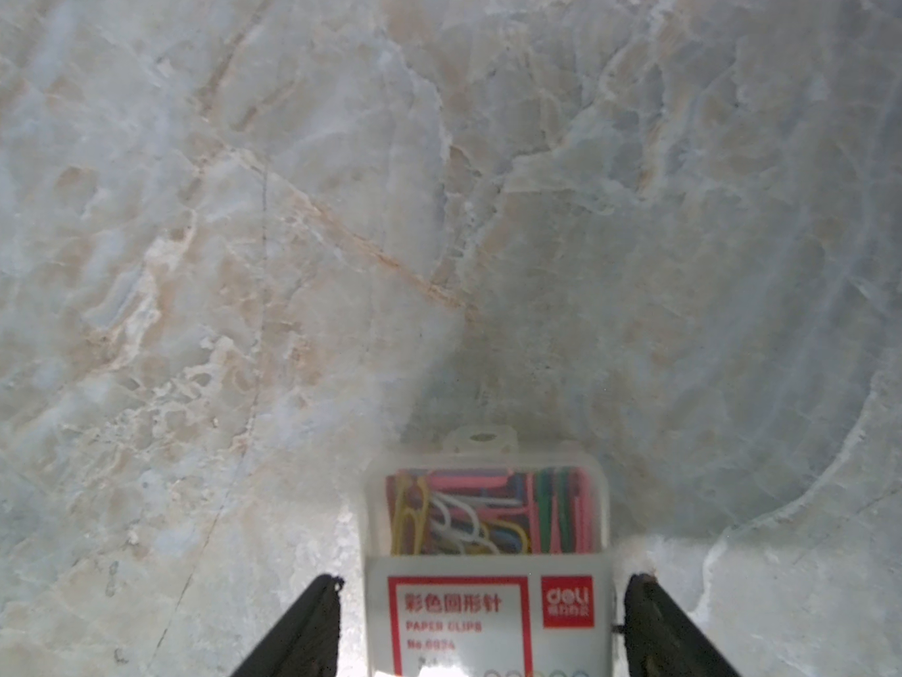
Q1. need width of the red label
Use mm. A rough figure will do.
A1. 10 mm

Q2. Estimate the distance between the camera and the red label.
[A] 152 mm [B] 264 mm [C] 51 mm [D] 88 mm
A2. D

